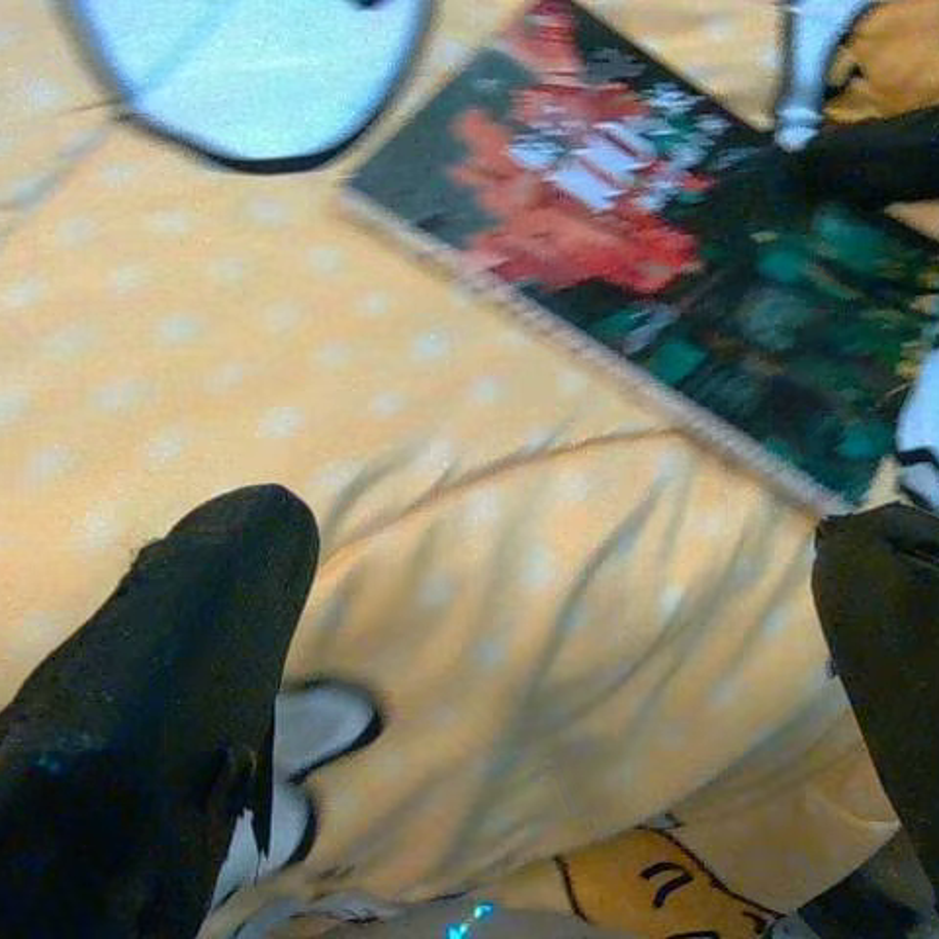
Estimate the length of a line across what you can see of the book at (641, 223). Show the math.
True size ≈ 20.2 cm
Edges: (439, 91), (904, 395)
Size in the image = √((904 − 439)² + (395 − 91)²) = 556 px
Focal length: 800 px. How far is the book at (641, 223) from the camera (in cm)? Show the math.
Depth = focal length × true size / size in the image = 800 × 20.2 / 556 = 29.1 cm
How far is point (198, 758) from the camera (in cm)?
6.7
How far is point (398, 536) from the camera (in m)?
0.23
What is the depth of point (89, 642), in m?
0.07
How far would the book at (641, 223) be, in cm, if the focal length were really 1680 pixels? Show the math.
Depth = focal length × true size / size in the image = 1680 × 20.2 / 556 = 61.0 cm
